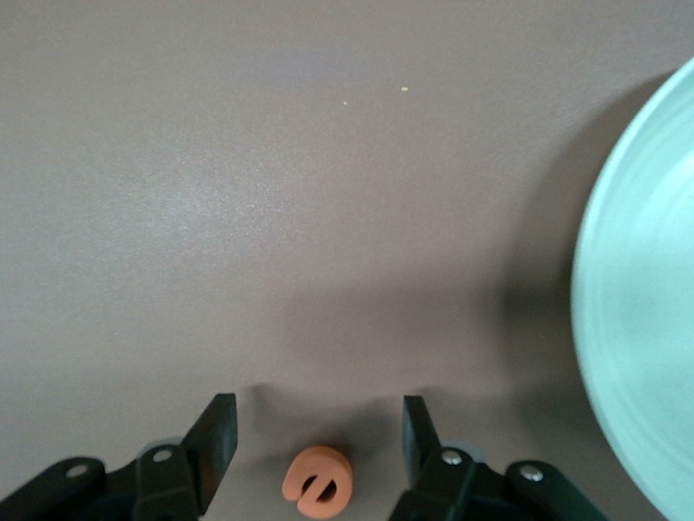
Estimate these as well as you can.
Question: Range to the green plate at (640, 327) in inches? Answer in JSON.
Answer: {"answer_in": 6.1}

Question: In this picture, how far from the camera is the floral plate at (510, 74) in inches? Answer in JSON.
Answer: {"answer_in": null}

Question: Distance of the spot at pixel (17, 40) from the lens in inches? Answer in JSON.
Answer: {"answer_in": 6.7}

